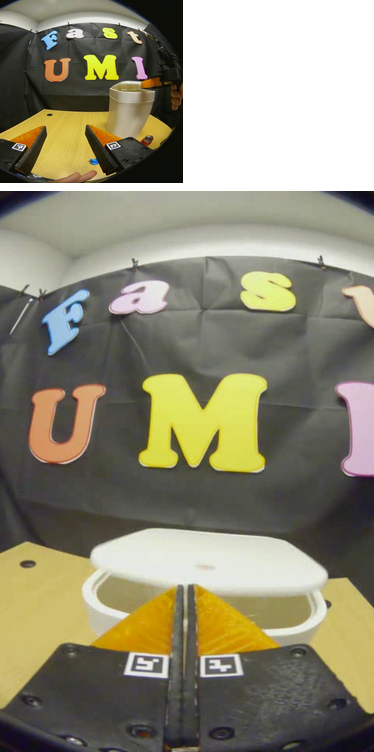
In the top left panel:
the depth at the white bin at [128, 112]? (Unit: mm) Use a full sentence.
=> The white bin at [128, 112] sits 267 millimetres from the camera.
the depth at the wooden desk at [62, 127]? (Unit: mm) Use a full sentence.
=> The wooden desk at [62, 127] sits 405 millimetres from the camera.
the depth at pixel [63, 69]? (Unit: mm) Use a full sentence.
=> Pixel [63, 69] sits 743 millimetres from the camera.
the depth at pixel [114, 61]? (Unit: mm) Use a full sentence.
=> Pixel [114, 61] sits 808 millimetres from the camera.
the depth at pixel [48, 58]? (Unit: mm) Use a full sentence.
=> Pixel [48, 58] sits 713 millimetres from the camera.
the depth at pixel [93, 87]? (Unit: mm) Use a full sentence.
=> Pixel [93, 87] sits 784 millimetres from the camera.
